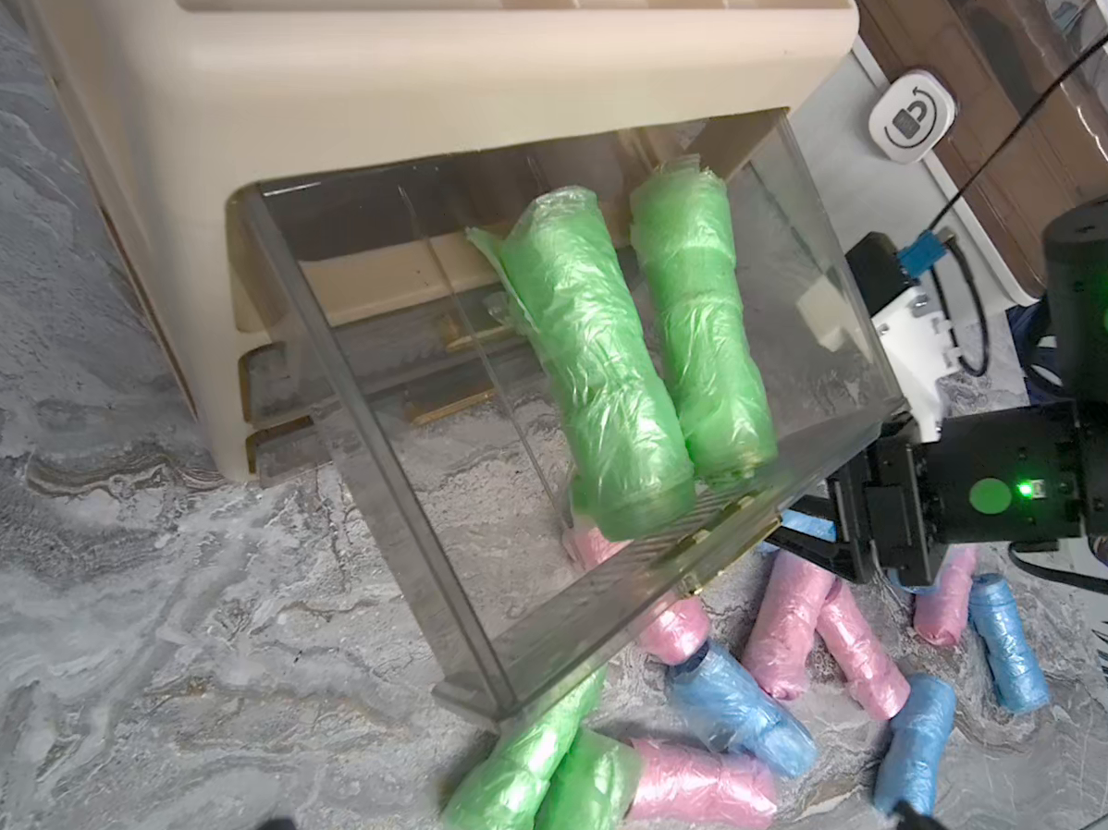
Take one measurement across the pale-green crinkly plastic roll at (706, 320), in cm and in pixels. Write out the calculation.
Real span ~ 3.0 cm
Edge pixels: (660, 330), (742, 314)
Span in pixels = sqrt((742 - 660)**2 + (330 - 314)**2) = 84 px
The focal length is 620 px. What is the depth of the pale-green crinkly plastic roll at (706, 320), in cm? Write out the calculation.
Distance from the camera = focal length * real span / span in pixels = 620 * 3.0 / 84 = 22.1 cm
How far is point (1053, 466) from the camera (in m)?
0.256
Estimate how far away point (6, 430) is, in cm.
27.7
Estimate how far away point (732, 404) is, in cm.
22.2
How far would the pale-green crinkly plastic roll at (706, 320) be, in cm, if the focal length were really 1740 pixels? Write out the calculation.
Distance from the camera = focal length * real span / span in pixels = 1740 * 3.0 / 84 = 62.1 cm
